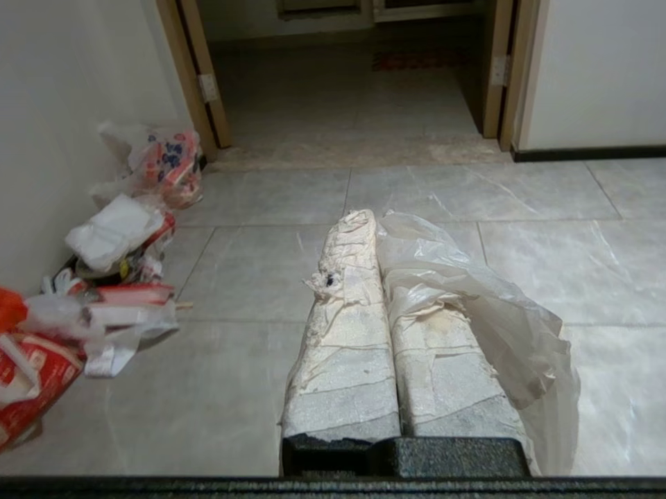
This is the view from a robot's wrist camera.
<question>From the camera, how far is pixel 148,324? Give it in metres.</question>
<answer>1.042m</answer>
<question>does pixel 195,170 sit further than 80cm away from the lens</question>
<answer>Yes</answer>
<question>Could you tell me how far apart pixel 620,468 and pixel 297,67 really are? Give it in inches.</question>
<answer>103.8in</answer>
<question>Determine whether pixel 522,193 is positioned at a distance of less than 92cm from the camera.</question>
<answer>No</answer>
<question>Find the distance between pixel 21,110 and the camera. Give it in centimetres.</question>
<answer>113.2cm</answer>
